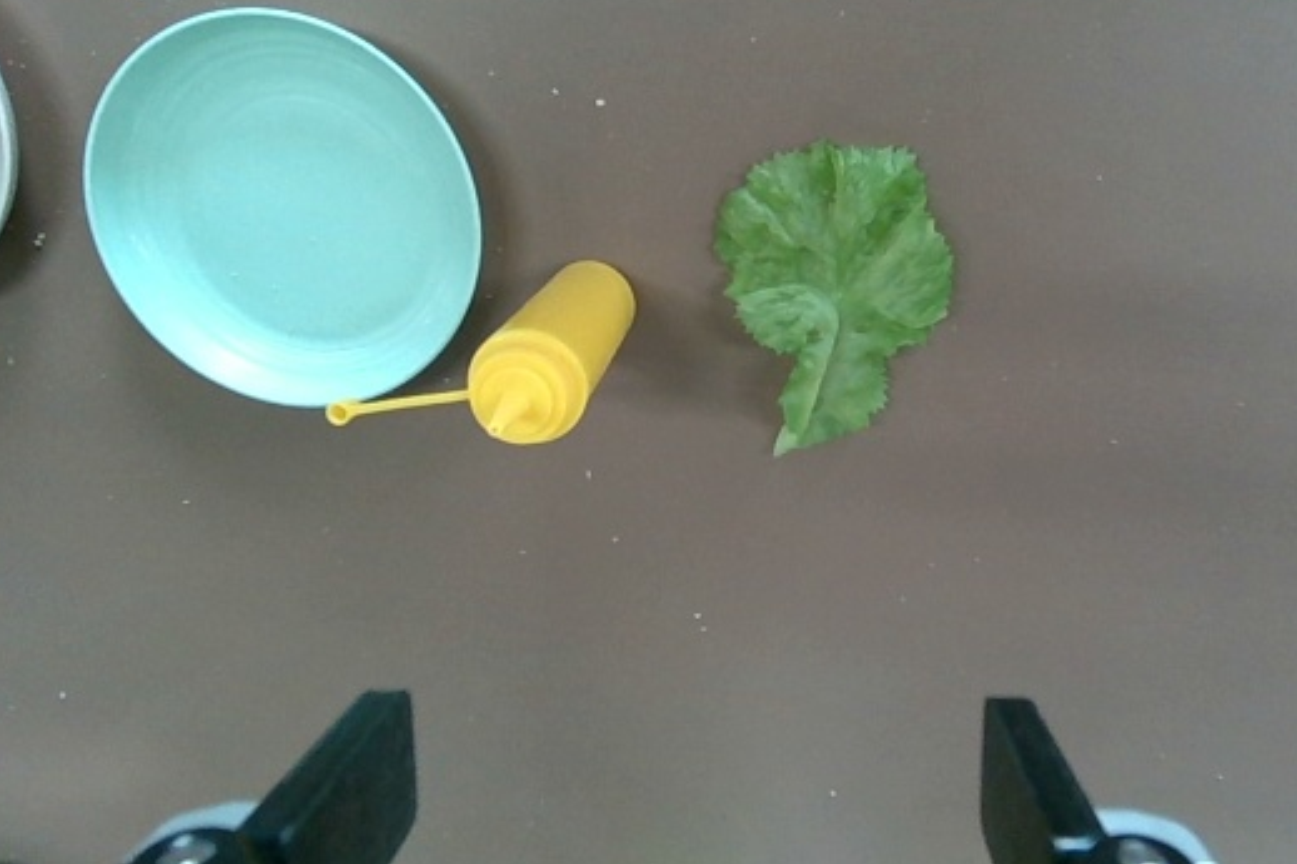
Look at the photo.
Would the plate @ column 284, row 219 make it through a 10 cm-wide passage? no
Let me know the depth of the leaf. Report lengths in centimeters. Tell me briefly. The leaf is at a depth of 49.0 cm.
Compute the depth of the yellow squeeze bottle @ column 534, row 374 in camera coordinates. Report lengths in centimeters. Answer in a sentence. The distance between the lens and the yellow squeeze bottle @ column 534, row 374 is 36.7 cm.
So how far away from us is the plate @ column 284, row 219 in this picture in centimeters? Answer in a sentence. The distance from the camera to the plate @ column 284, row 219 comes out to 49.7 cm.
